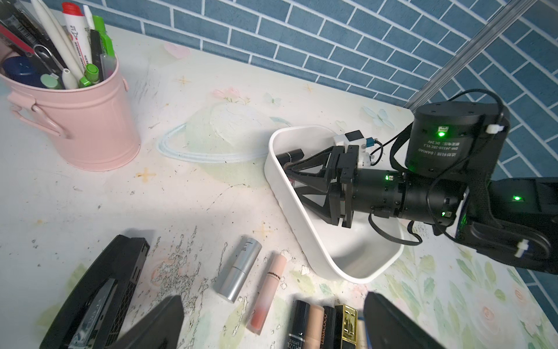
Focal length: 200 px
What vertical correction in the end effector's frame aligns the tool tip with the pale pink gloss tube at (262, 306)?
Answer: Down: 5.7 inches
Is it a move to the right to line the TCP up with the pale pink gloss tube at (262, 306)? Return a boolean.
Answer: False
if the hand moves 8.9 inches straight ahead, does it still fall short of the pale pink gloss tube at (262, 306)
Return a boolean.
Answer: False
